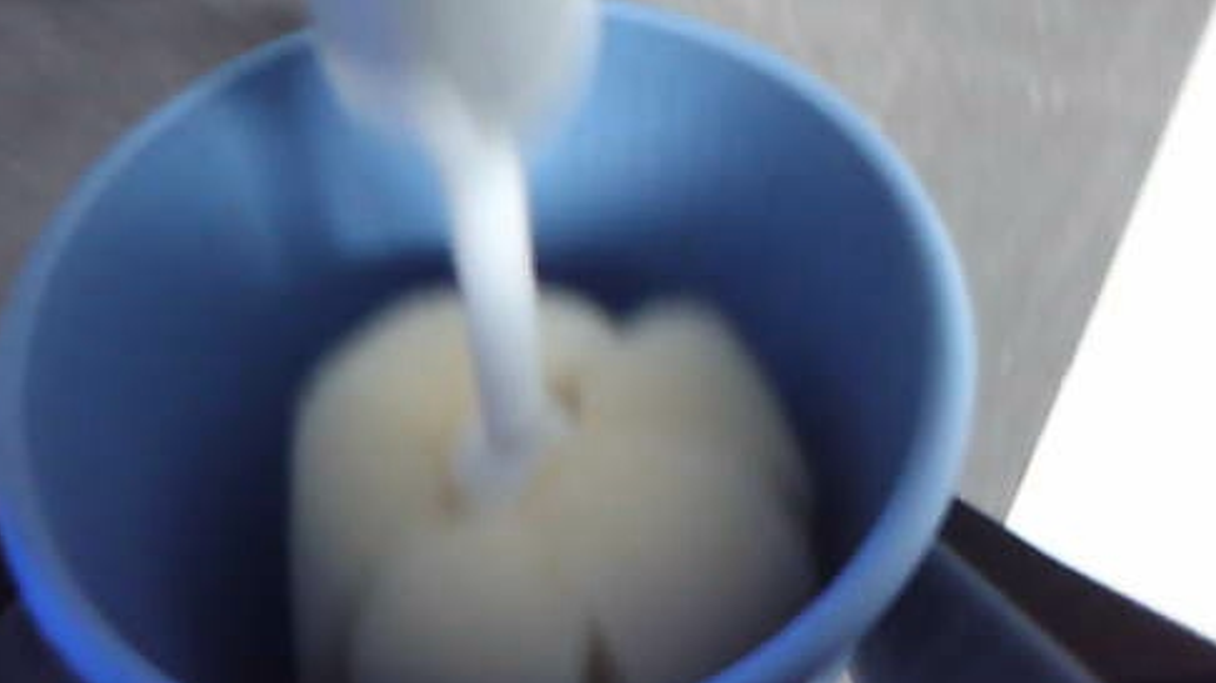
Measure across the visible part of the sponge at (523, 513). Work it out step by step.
Real size ≈ 5.3 cm
Edges: (290, 530), (807, 493)
Size in pixels = √((807 - 290)² + (530 - 493)²) = 518 px
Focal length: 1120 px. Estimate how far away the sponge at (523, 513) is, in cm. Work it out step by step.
Depth = focal length · real size / size in pixels = 1120 · 5.3 / 518 = 11.5 cm
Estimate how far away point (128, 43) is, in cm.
16.9
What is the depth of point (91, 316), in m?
0.097
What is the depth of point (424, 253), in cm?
13.3
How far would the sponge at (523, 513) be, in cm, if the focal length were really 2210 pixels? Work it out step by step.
Depth = focal length · real size / size in pixels = 2210 · 5.3 / 518 = 22.6 cm
